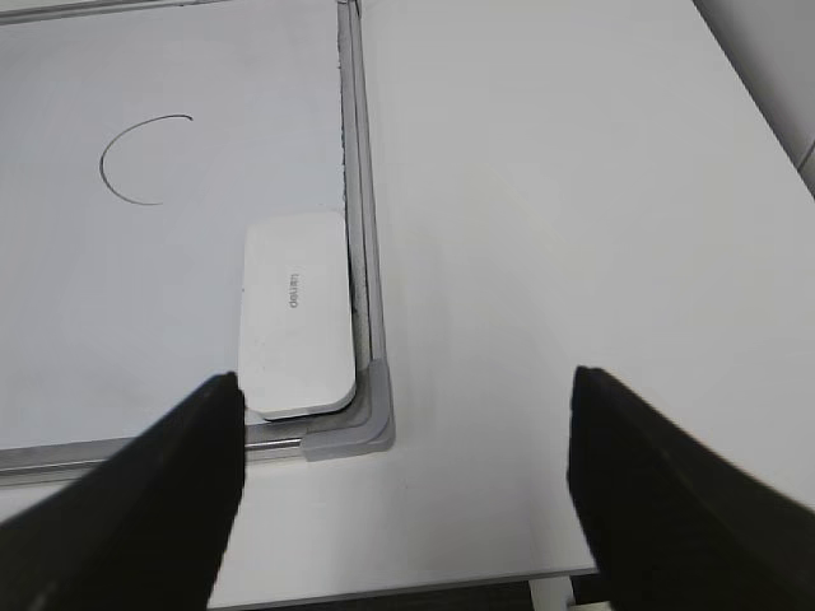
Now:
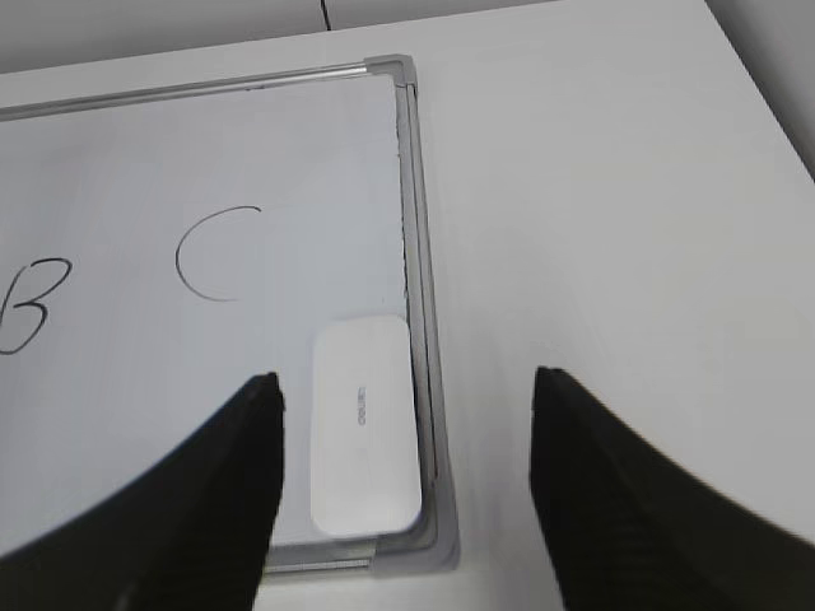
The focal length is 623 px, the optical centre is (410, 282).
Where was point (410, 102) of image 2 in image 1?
[353, 17]
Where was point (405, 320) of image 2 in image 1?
[343, 218]
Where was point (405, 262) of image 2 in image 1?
[344, 168]
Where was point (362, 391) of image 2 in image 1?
[294, 278]
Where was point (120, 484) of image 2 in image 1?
[34, 379]
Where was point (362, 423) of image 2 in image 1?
[293, 305]
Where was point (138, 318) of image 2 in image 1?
[57, 221]
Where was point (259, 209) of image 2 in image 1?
[190, 117]
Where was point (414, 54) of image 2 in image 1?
out of view
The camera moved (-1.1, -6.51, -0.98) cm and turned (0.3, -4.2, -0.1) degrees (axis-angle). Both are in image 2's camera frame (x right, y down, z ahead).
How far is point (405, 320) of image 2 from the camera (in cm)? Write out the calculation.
Same point in image 1: (343, 218)
Lens distortion: small
Without the rotation = (343, 218) rotated by (-0.3, 4.2, 0.1) degrees = (389, 222)
Disparity in y = 222 − 320 = -98 px
Pixels from centre = 222 − 282 = -60 px
Depth = (focal length × move down − pixels from centre × move ahead) / disparity = (623 × (-6.51) − (-60) × (-0.98)) / (-98) = (-4055.73 − 58.8) / (-98) = -4114.53 / (-98) = 42.0 cm
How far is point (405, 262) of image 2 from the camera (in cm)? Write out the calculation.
Same point in image 1: (344, 168)
Lens distortion: small
Without the rotation = (344, 168) rotated by (-0.3, 4.2, 0.1) degrees = (390, 172)
Disparity in y = 172 − 262 = -90 px
Pixels from centre = 172 − 282 = -110 px
Depth = (focal length × move down − pixels from centre × move ahead) / disparity = (623 × (-6.51) − (-110) × (-0.98)) / (-90) = (-4055.73 − 107.8) / (-90) = -4163.53 / (-90) = 46.3 cm
